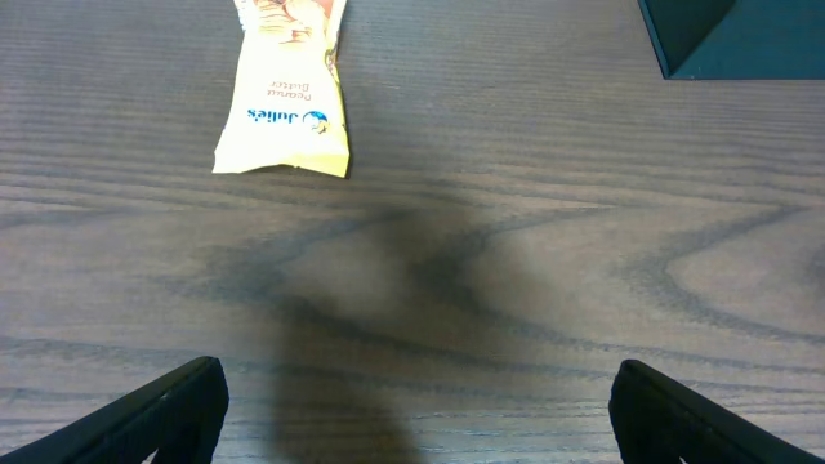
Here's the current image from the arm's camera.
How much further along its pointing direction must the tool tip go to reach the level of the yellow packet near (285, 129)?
5 inches
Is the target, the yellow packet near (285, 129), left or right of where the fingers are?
left
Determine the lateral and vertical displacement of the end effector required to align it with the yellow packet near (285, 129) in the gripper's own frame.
3 inches left / 1 inch up
